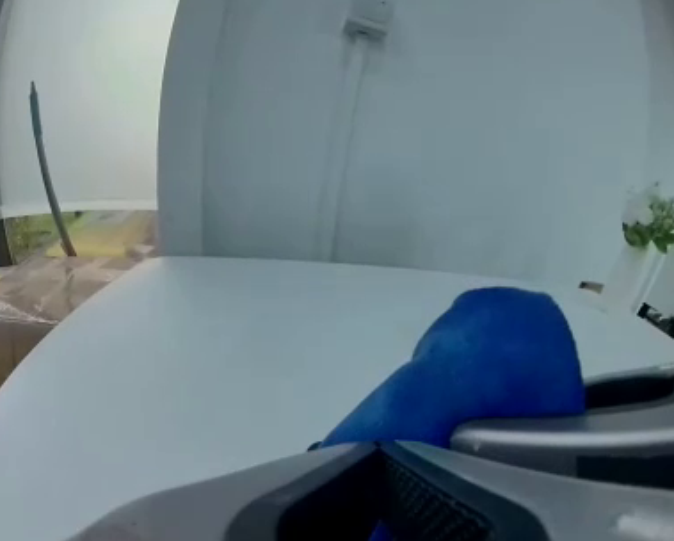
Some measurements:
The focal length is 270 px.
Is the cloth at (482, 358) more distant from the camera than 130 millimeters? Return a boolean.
False
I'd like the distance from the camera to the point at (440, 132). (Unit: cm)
56 centimeters from the camera.
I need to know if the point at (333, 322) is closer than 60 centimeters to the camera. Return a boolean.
True
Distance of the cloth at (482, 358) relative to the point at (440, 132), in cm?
Close to 62 centimeters.
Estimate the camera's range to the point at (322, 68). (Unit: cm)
The point at (322, 68) sits about 48 centimeters away.
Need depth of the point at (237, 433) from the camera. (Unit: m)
The camera is 0.16 meters from the point at (237, 433).
